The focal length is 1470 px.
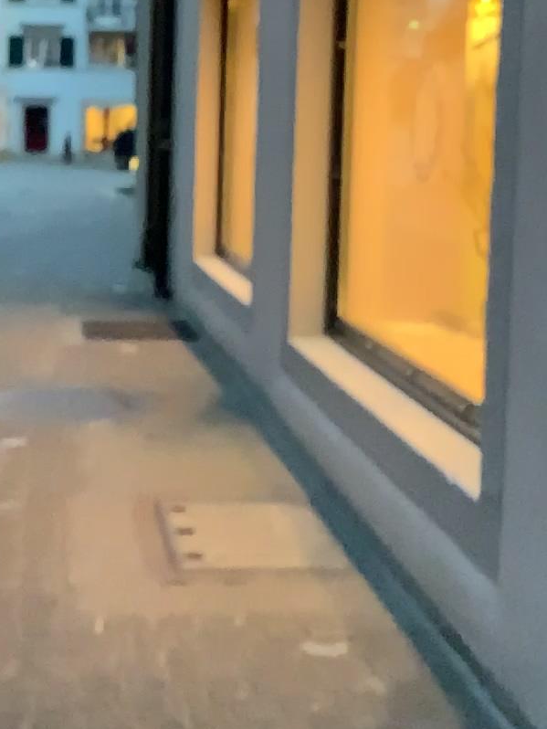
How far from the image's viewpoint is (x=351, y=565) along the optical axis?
399 cm

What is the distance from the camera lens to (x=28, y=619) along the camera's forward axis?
11.3 feet

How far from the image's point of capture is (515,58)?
2.86 m

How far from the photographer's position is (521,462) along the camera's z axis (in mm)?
2908

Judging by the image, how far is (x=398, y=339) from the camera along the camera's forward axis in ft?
15.4

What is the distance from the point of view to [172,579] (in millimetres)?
3766

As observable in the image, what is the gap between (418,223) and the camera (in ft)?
14.9
